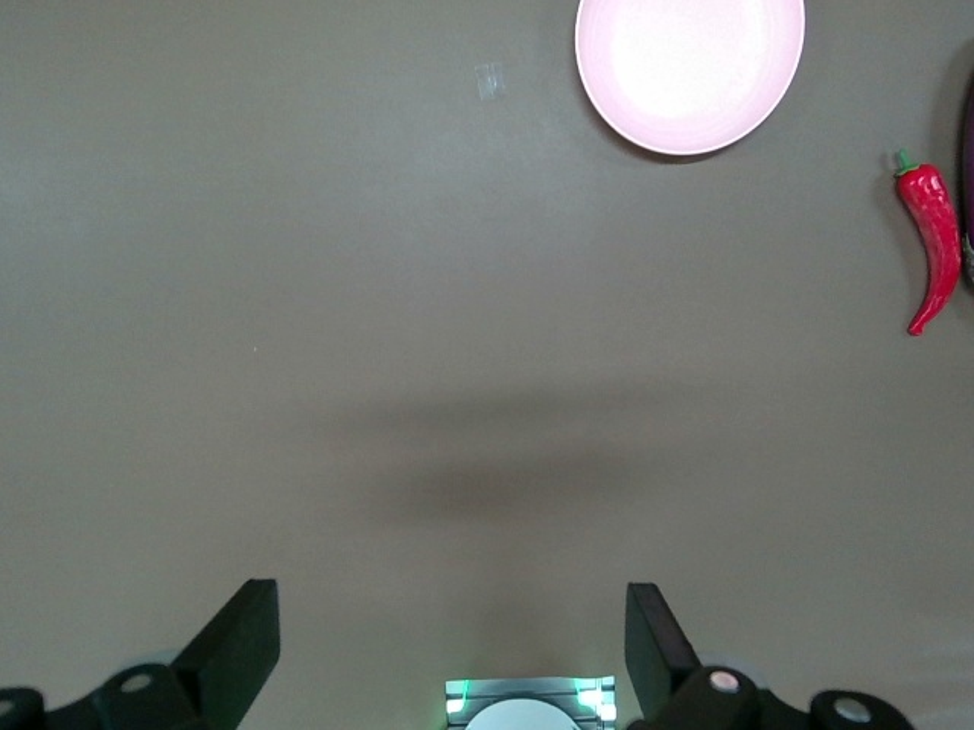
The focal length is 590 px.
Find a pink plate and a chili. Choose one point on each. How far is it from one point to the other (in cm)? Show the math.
Pink plate: at (690, 69), depth ≈ 52.8 cm
Chili: at (930, 245), depth ≈ 55.3 cm
Offset in the image plane ≈ 28.2 cm
Depth offset = 55.3 - 52.8 = 2.5 cm
Straight-line distance = √(offset in the image plane² + depth offset²) = √(28.2² + 2.5²) = 28.3 cm
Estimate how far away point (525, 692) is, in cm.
67.5
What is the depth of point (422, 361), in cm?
59.8
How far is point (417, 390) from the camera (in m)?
0.604
